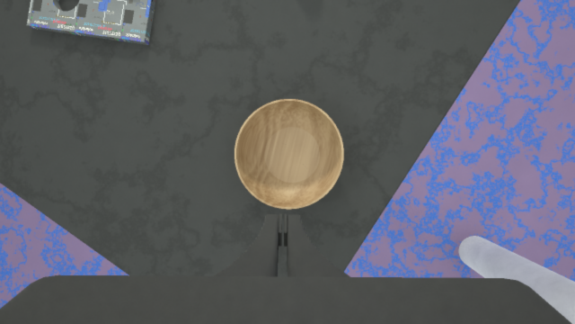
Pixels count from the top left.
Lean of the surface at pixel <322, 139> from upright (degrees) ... 50
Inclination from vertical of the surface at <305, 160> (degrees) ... 90
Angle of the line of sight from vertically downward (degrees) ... 7
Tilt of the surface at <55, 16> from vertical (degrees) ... 90
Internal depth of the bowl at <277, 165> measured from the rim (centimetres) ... 3.7
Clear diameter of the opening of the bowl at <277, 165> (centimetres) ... 10.6
